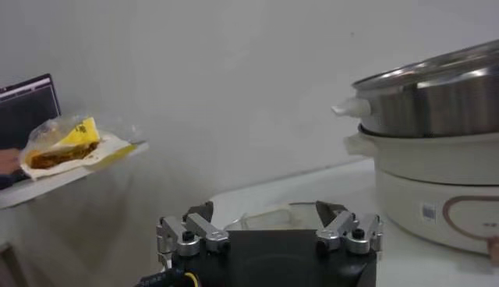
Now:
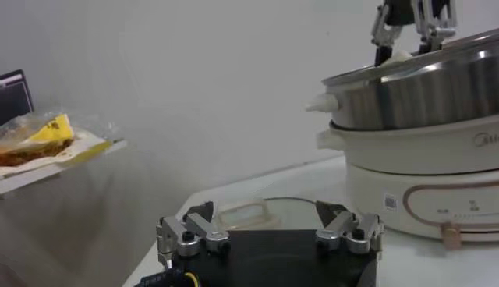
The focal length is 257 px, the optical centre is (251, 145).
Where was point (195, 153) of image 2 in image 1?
[215, 155]
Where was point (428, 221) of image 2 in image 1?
[472, 234]
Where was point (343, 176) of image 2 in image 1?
[368, 181]
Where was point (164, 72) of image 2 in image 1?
[186, 75]
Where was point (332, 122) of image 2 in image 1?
[361, 126]
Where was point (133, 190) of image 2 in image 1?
[154, 192]
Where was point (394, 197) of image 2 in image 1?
[432, 208]
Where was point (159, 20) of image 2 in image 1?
[181, 23]
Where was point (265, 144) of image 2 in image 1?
[286, 147]
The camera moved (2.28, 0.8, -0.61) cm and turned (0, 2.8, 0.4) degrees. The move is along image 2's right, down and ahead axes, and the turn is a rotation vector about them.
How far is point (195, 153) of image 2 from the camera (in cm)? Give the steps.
Match in image 1: (215, 155)
Lens distortion: small
With the camera's turn undone = (215, 155) rotated by (0, -2.8, -0.4) degrees = (202, 155)
Parallax in x = 202 - 195 = 7 px, too small to triangulate
Depth by eye ~ 75.5 cm
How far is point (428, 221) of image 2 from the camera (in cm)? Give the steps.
Match in image 1: (472, 234)
Lens distortion: small
With the camera's turn undone = (472, 234) rotated by (0, -2.8, -0.4) degrees = (452, 229)
Parallax in x = 452 - 428 = 24 px
Pixels from centre = 452 - 251 = 201 px
Depth = (focal length * move right - pixels from centre * move ahead) / parallax = (257 * 2.28 - 201 * (-0.61)) / 24 = (585.96 - (-122.61)) / 24 = 708.57 / 24 = 29.5 cm
